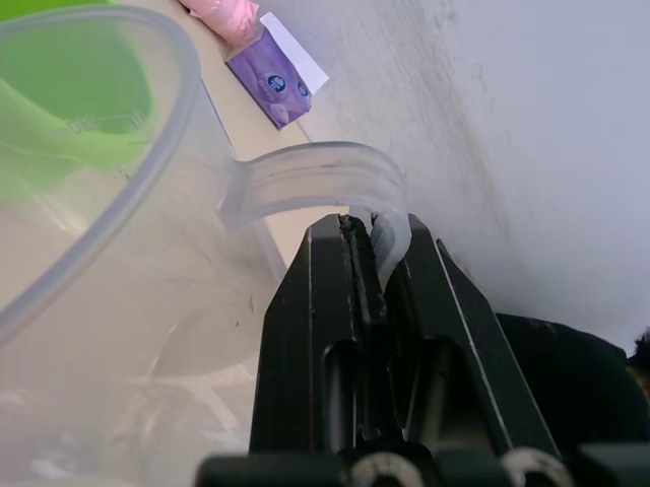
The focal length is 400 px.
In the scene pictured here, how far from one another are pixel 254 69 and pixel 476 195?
0.494 meters

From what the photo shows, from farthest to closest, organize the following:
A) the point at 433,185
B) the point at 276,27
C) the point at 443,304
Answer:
the point at 433,185
the point at 276,27
the point at 443,304

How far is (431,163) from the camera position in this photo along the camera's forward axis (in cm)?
76.8

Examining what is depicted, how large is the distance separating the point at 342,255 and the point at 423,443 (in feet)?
0.112

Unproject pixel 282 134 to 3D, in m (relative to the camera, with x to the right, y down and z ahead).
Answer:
(-0.068, -0.167, 0.634)

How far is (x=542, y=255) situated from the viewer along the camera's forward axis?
2.892 ft

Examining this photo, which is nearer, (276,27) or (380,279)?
(380,279)

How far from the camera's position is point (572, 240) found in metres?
0.856

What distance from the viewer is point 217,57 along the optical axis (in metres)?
0.551

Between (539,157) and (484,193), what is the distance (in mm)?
116

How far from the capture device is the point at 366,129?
733 millimetres

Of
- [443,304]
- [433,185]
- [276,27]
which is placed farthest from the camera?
[433,185]

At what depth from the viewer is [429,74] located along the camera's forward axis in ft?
2.192

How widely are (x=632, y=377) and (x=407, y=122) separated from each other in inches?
26.77

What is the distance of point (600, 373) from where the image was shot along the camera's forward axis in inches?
31.29

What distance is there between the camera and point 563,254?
2.883 ft

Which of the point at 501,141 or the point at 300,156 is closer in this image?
the point at 300,156

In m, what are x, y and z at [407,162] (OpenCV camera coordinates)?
(0.157, -0.148, 0.770)

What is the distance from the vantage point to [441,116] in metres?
0.711

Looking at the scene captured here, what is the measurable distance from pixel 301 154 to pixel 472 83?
0.694 metres

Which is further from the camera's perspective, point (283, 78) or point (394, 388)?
point (283, 78)

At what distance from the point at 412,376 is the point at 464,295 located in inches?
0.60

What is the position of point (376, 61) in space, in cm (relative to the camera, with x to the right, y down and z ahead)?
(8.4, -29.6, 66.0)
